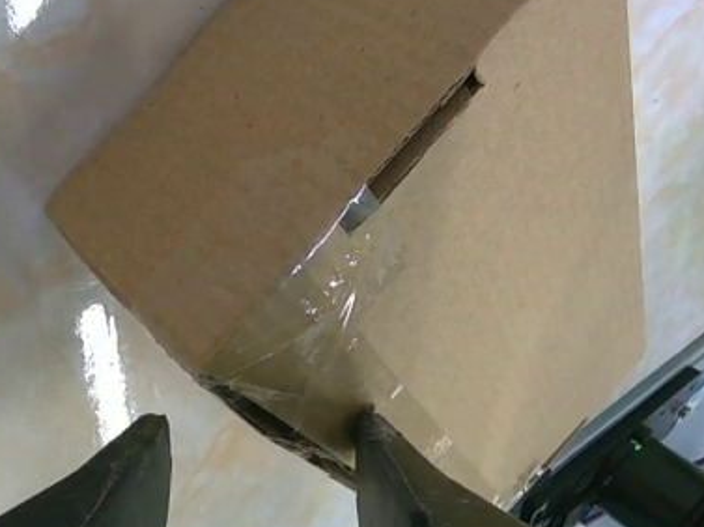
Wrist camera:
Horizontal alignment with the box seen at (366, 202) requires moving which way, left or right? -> I'm going with right.
